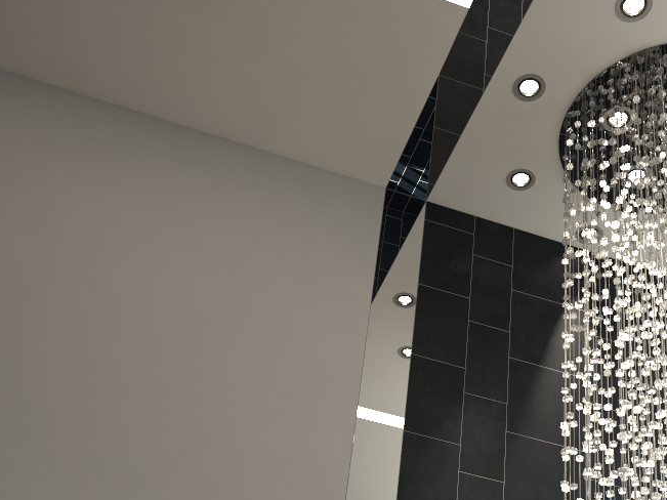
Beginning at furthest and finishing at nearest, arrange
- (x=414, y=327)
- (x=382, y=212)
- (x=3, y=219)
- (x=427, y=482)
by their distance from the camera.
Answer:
(x=382, y=212) → (x=414, y=327) → (x=3, y=219) → (x=427, y=482)

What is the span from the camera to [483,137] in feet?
19.4

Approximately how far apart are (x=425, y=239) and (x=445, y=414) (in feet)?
4.39

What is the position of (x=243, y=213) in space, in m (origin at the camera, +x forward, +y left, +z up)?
(5.85, 0.57, 0.21)

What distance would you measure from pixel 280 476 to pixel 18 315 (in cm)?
169

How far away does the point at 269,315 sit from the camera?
542cm

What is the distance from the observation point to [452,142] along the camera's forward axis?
598 cm

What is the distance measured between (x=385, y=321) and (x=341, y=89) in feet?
4.65

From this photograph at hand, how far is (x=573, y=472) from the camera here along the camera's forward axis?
17.4 feet

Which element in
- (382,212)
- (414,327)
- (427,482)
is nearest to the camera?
(427,482)

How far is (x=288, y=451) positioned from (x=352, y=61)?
2.33 m

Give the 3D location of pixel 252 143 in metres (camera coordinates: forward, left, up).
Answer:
(6.20, 0.53, 0.67)

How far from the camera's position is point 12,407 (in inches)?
181

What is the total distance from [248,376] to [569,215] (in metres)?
2.20

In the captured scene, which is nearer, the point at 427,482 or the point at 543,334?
the point at 427,482

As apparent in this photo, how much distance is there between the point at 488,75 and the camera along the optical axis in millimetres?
5576

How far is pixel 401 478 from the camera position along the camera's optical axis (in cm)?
495

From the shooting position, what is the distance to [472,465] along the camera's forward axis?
16.9ft

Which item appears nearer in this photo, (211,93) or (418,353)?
(418,353)

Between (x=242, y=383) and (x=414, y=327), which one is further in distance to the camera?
(x=414, y=327)

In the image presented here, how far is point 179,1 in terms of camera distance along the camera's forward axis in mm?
5494

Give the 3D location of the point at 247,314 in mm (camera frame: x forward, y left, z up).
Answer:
(5376, 516, -381)

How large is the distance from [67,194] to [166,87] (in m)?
0.95
